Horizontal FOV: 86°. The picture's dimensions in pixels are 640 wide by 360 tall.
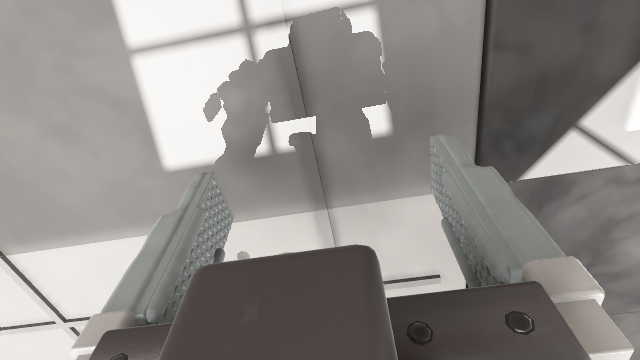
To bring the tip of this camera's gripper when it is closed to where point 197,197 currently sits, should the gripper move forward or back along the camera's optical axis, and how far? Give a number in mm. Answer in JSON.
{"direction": "back", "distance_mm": 20}

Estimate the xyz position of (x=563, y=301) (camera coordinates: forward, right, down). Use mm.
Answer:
(74, 52, 26)

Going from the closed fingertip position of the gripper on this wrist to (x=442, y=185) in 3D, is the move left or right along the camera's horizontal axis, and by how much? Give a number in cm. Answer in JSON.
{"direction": "right", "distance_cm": 4.6}

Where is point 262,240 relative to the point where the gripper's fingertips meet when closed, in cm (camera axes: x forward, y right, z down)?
(6.5, -3.9, 3.9)

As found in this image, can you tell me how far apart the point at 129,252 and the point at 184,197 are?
0.122m

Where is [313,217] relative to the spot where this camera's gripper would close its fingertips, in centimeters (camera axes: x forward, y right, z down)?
(5.5, -0.6, 2.3)

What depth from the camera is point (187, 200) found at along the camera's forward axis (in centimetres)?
13.7

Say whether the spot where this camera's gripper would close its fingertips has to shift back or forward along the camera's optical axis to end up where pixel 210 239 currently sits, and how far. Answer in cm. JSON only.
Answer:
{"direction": "back", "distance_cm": 1.9}

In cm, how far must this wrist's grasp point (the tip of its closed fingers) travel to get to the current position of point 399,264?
11.0

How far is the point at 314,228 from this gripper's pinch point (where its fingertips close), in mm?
67

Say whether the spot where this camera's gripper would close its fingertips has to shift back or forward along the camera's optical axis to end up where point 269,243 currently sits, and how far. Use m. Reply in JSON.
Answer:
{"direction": "forward", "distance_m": 0.067}

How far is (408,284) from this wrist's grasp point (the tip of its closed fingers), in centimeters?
12.7

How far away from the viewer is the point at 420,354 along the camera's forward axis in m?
0.061

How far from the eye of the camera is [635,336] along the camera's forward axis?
298 millimetres

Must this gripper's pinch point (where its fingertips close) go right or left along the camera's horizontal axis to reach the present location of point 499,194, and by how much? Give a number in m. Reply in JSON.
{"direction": "right", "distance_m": 0.053}

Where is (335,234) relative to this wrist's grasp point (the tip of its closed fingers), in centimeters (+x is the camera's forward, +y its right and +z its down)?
(6.2, 0.8, 3.5)

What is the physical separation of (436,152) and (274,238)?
0.406 feet

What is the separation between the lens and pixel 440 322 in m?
0.065

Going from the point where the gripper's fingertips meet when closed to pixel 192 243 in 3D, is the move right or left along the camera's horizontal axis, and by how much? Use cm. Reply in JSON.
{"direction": "left", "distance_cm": 4.6}

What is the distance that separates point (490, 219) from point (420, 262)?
14.4 cm
